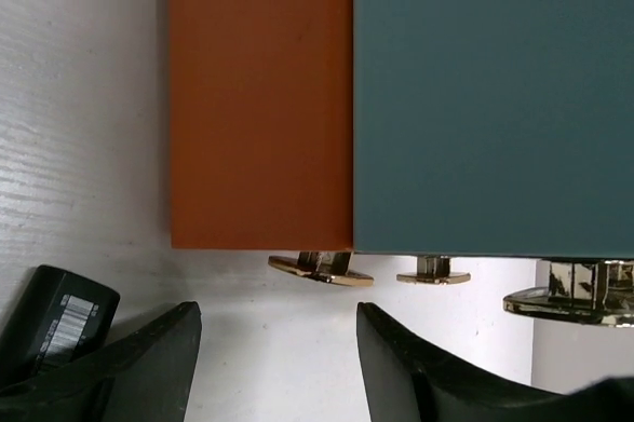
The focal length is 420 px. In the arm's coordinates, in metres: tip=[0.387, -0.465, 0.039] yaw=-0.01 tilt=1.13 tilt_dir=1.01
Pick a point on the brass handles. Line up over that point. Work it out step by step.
Brass handles: pixel (321, 268)
Going straight down, the gripper lands at: (233, 307)
Offset right in the picture ≈ 0.000 m
Offset up in the picture ≈ 0.015 m
Picture right, in the arm's axes = (cos(yaw), sin(yaw)) = (cos(-0.01), sin(-0.01)) = (1.000, -0.010)
Picture up, in the arm's axes = (-sin(yaw), cos(yaw)) = (0.010, 1.000)
Move = offset right * picture right + offset up * picture up = 0.000 * (1.000, -0.010) + 0.015 * (0.010, 1.000) = (0.000, 0.015) m
Goal = tip + move = (0.387, -0.465) + (0.000, 0.015) = (0.387, -0.450) m
Length of the move = sqrt(0.000^2 + 0.015^2) = 0.015 m
Already lined up (within 0.02 m)? 0.015 < 0.02, so yes
